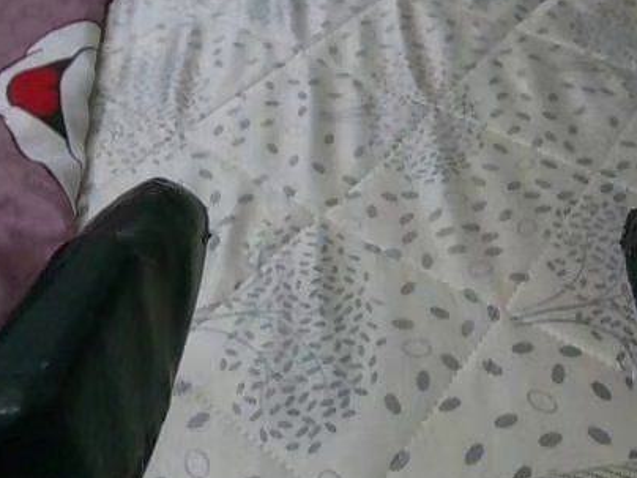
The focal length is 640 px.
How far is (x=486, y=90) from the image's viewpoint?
366 millimetres

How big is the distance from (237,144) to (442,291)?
0.453ft

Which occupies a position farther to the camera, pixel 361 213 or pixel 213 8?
pixel 213 8

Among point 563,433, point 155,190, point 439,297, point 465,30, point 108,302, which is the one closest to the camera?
point 108,302

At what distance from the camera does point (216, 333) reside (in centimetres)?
27.0

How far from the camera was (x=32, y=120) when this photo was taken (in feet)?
1.05

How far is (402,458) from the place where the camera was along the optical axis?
0.23 metres

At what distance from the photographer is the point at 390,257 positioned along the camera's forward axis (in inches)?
11.47

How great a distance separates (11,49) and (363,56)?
7.92 inches

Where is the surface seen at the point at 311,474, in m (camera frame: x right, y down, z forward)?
(-0.002, 0.082, 0.233)

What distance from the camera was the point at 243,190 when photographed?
1.058 ft

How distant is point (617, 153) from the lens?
32.8cm

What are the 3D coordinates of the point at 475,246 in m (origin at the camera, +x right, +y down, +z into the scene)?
(0.072, 0.004, 0.293)

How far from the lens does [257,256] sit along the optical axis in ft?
0.97

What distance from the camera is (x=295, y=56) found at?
1.296 feet

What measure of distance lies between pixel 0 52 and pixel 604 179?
1.091 ft

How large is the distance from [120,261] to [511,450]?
0.20 meters

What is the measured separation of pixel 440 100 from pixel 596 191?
10.3 centimetres

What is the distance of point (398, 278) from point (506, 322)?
50 millimetres

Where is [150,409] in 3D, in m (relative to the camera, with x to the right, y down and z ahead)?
(-0.021, 0.021, 0.084)

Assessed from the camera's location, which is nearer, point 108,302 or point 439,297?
point 108,302

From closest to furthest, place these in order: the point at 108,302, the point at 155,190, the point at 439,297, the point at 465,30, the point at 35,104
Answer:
the point at 108,302 < the point at 155,190 < the point at 439,297 < the point at 35,104 < the point at 465,30
